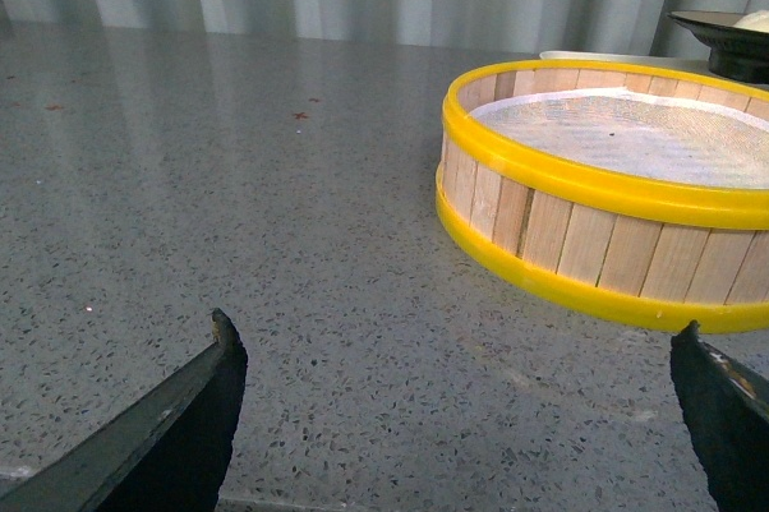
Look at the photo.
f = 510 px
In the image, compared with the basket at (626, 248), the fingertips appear lower.
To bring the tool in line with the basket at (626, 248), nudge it right.
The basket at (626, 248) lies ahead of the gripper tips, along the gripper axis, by 101 millimeters.
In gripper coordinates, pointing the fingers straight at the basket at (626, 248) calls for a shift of 80 millimeters right and 36 millimeters down.
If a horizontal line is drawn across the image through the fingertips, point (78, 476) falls below it.
